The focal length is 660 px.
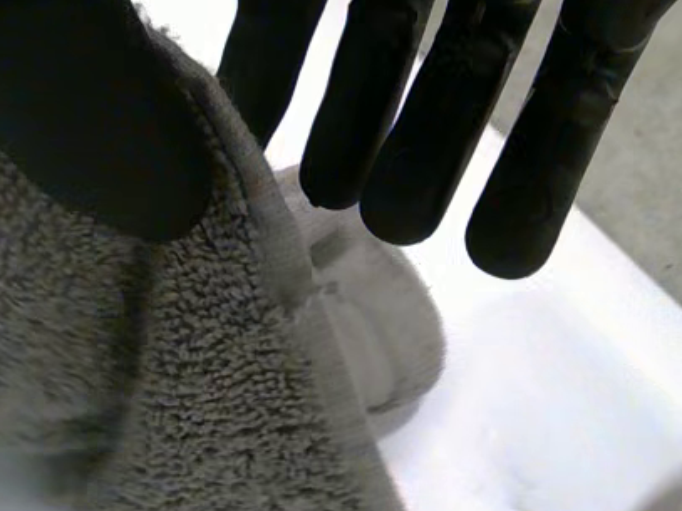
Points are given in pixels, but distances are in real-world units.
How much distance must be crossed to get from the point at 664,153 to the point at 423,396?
401 millimetres

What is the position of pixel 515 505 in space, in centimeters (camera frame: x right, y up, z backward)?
(8.0, -11.5, -30.6)

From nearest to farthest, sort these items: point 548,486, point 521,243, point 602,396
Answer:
point 521,243, point 548,486, point 602,396

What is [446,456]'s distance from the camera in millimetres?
303

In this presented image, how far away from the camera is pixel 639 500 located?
0.36 metres

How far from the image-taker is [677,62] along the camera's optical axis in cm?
57.3

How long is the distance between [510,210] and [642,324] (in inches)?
18.36

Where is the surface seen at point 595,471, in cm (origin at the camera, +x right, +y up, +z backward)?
(13.6, -11.6, -35.7)

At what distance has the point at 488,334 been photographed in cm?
39.3

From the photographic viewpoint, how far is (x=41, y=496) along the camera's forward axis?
19.0cm

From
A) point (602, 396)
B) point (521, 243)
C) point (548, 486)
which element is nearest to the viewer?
point (521, 243)

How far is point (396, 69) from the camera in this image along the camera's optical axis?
13.9 cm

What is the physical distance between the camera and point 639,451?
394mm

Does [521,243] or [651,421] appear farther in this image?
[651,421]

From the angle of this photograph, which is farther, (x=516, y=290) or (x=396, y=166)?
(x=516, y=290)

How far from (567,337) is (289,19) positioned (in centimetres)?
36.2

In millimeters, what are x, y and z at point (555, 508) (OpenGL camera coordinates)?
(102, -121, -319)

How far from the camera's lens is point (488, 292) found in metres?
0.43

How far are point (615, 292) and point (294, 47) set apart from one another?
0.48 m

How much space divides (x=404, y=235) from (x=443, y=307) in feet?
0.85

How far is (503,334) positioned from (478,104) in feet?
0.96

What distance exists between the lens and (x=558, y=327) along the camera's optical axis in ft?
1.47

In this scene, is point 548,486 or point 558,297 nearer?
point 548,486
